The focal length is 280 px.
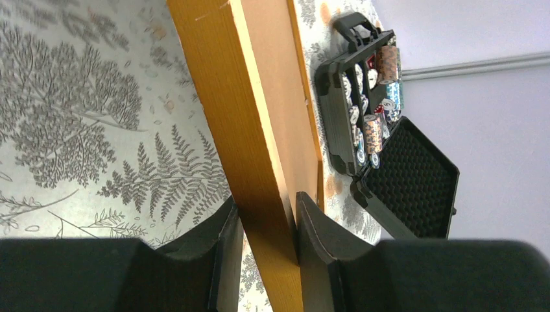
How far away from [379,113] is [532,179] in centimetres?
47.7

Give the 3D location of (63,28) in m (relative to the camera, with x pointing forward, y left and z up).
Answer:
(0.195, 0.150, 0.092)

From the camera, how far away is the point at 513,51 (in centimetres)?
75.0

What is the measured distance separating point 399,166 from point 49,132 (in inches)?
24.44

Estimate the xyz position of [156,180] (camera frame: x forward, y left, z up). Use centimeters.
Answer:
(25.6, 11.0, -2.0)

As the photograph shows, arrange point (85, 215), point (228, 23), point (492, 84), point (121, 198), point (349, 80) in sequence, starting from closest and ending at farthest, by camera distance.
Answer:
1. point (228, 23)
2. point (85, 215)
3. point (121, 198)
4. point (349, 80)
5. point (492, 84)

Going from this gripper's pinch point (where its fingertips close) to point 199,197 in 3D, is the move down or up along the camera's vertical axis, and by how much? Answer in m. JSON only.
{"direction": "down", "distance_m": 0.022}

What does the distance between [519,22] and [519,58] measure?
0.153 m

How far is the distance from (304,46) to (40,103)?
14.02 inches

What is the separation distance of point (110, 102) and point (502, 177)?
0.909 metres

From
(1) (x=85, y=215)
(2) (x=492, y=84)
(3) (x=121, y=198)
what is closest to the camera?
(1) (x=85, y=215)

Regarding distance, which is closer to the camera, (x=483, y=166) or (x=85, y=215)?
(x=85, y=215)

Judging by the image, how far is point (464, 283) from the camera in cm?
3.1

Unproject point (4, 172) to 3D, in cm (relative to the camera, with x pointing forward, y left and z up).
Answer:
(17.5, 17.2, -0.8)

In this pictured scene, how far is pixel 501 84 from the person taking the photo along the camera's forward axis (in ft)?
2.602

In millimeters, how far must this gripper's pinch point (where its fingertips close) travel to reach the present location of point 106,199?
154

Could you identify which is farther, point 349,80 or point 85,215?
point 349,80

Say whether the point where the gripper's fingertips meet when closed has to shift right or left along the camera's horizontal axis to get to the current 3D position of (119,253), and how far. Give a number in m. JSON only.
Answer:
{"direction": "left", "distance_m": 0.017}

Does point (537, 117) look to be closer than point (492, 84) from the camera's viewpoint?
Yes

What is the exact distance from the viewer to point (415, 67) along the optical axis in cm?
91.2

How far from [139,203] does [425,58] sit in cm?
91.4

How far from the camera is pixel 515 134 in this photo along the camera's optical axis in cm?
74.6

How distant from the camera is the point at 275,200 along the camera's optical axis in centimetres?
11.2

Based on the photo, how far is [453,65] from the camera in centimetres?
85.7

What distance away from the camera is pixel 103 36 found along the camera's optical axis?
8.46 inches

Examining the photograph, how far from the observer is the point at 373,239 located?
763mm

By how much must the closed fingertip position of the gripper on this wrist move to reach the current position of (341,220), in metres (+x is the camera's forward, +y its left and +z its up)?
(0.437, -0.139, -0.110)
